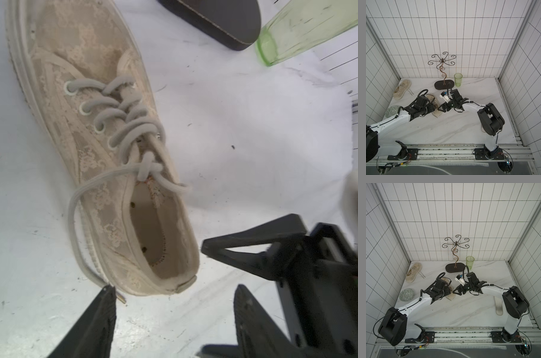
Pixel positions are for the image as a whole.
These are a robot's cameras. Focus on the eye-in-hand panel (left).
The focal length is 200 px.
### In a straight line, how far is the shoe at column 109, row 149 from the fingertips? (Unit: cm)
9.0 cm

